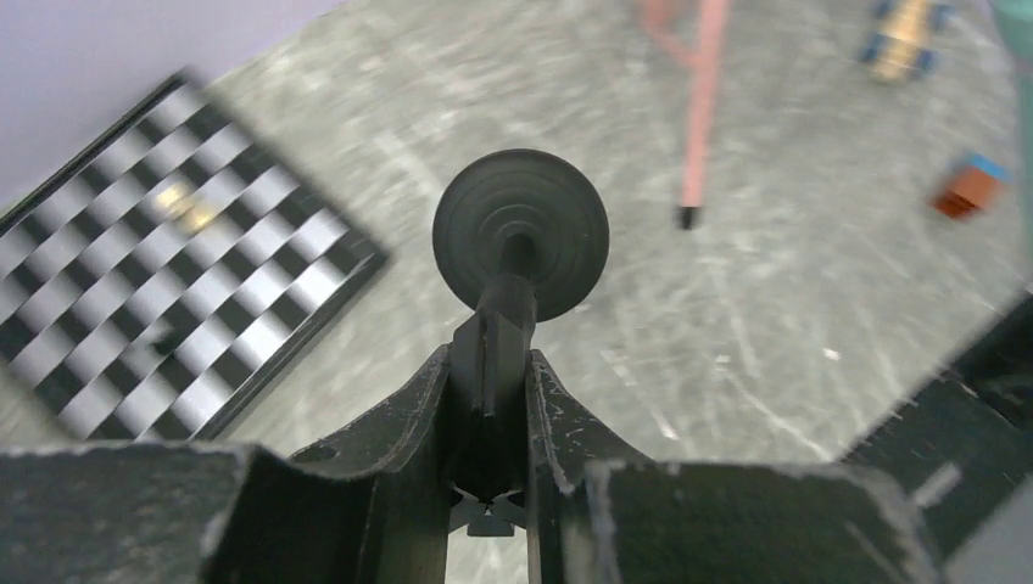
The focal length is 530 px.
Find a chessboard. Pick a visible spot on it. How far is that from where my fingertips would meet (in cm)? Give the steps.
Where the fingertips would meet: at (493, 357), depth ≈ 14.9 cm
Chessboard: at (177, 246), depth ≈ 50.6 cm
Ahead = object depth - fingertip depth = 50.6 - 14.9 = 35.7 cm
Right of the fingertips ≈ -32.2 cm
Down from the fingertips ≈ -6.5 cm
Distance = √(ahead² + right² + down²) = √(35.7² + (-32.2)² + (-6.5)²) = 48.5 cm
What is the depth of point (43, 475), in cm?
3.3
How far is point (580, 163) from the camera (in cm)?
55.3
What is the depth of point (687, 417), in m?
0.491
